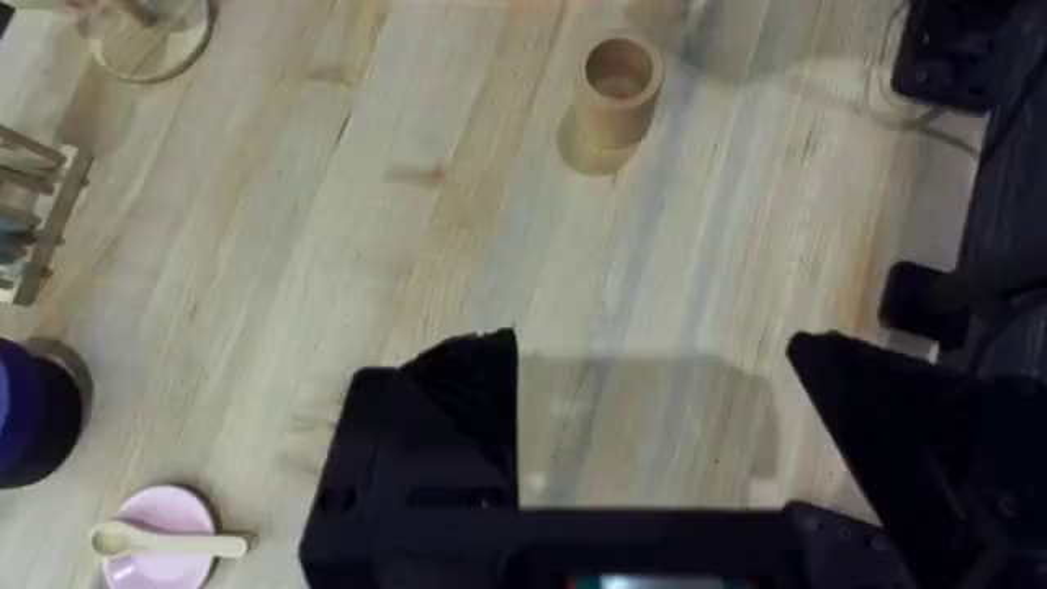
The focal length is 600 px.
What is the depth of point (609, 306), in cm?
41.7
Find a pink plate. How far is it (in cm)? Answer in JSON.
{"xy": [161, 508], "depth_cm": 40.4}
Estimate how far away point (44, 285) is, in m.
0.453
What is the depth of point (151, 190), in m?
0.462
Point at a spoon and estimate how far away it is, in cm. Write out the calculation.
Pixel: (121, 539)
Edges: (90, 540), (241, 538)
Apparent span = sqrt((241 - 90)^2 + (540 - 538)^2) = 151 px
Physical span: about 10.5 cm
Distance = focal length * physical span / apparent span = 600 * 10.5 / 151 = 41.7 cm
